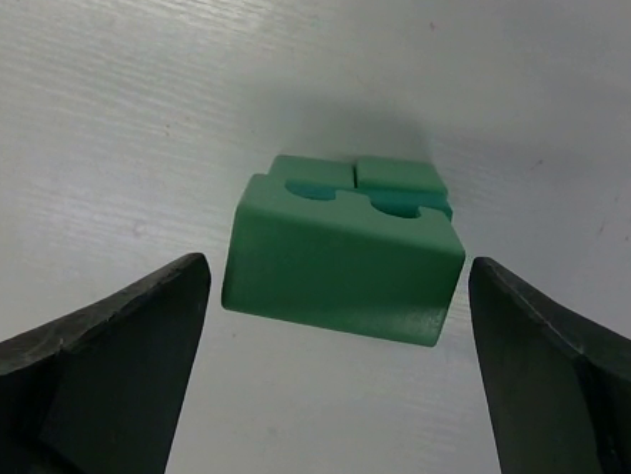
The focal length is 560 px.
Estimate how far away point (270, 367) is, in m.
0.239
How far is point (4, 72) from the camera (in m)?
0.196
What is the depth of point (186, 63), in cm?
19.7
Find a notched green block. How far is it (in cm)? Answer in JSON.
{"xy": [334, 264], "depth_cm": 14.1}
